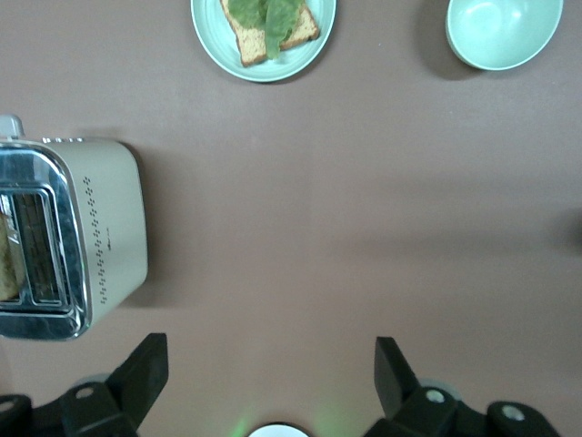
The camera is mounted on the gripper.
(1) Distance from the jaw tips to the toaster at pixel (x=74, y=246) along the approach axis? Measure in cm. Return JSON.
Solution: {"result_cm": 24.7}
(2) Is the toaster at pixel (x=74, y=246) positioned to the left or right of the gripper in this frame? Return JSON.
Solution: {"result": "left"}
